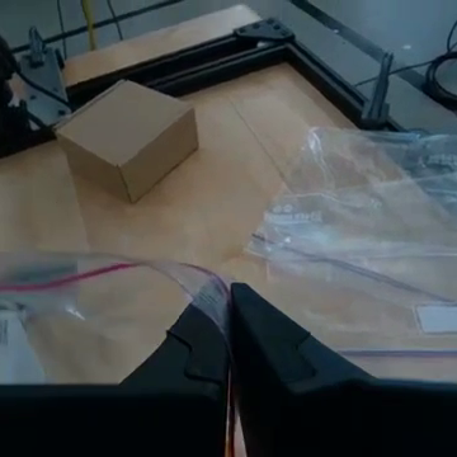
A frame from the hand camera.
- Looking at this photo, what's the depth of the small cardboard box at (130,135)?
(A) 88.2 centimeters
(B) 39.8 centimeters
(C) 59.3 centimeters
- B
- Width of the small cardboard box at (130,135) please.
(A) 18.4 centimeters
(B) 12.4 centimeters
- B
